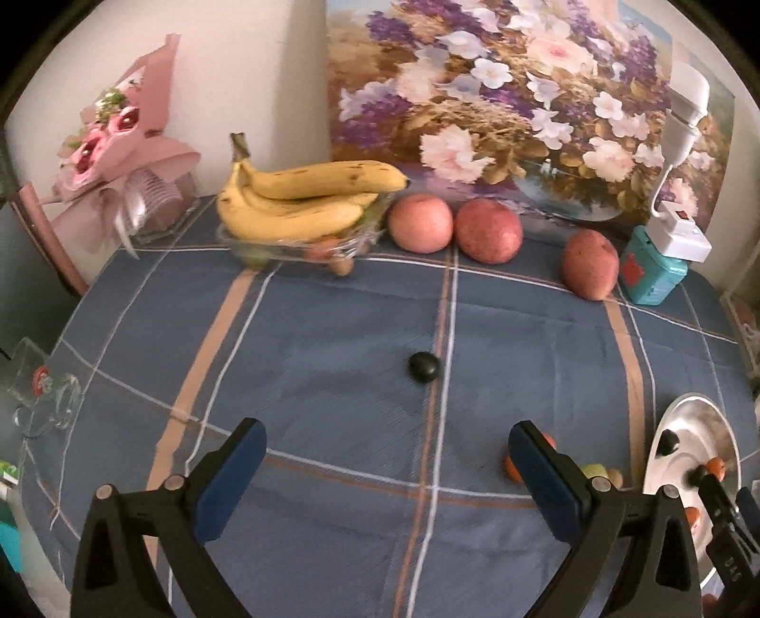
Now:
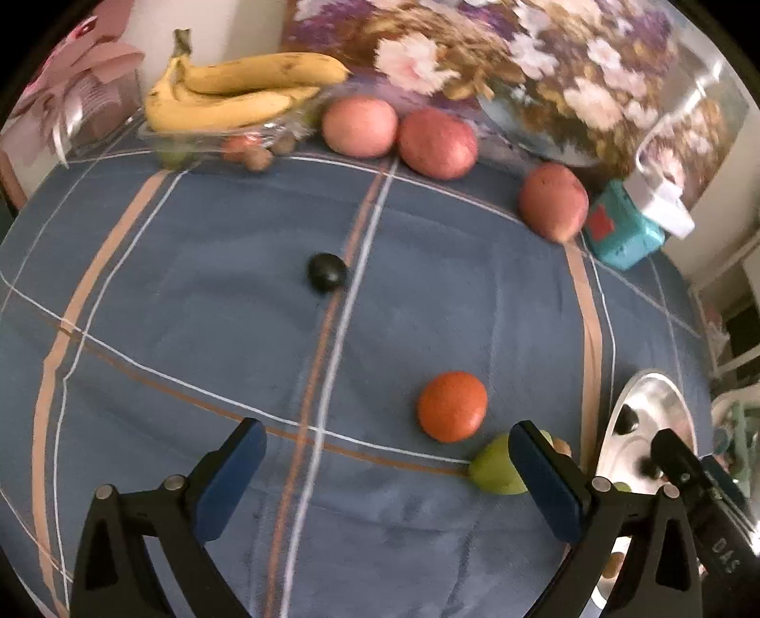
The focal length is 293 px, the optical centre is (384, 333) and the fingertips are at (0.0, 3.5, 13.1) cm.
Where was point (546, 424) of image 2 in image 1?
[601, 460]
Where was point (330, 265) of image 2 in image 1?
[428, 362]
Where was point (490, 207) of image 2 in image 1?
[540, 282]
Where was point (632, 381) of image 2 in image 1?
[670, 409]
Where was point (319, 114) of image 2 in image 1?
[384, 216]
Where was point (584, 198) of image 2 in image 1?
[614, 257]
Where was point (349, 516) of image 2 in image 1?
[458, 549]
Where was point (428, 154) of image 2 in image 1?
[484, 246]
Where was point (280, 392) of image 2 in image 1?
[401, 463]
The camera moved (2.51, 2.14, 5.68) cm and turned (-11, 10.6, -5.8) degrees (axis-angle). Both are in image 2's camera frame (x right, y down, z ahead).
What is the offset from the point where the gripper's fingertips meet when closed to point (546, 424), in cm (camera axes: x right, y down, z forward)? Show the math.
Match in image 1: (601, 460)
Lens distortion: too large to triangulate
Estimated depth ≈ 17.8 cm
Right of the camera ≈ 11.5 cm
Down from the camera ≈ 6.4 cm
From the fingertips = (right, down, depth) - fingertips = (11.5, 6.4, 17.8) - (0.0, 3.5, 13.1) = (11.5, 2.9, 4.7) cm
Between the fingers? no
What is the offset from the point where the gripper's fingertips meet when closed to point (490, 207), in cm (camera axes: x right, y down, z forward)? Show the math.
Match in image 1: (540, 282)
Lens distortion: too large to triangulate
Estimated depth ≈ 25.4 cm
Right of the camera ≈ 10.4 cm
Down from the camera ≈ -12.4 cm
From the fingertips = (right, down, depth) - fingertips = (10.4, -12.4, 25.4) - (0.0, 3.5, 13.1) = (10.4, -15.9, 12.3) cm
Between the fingers? no
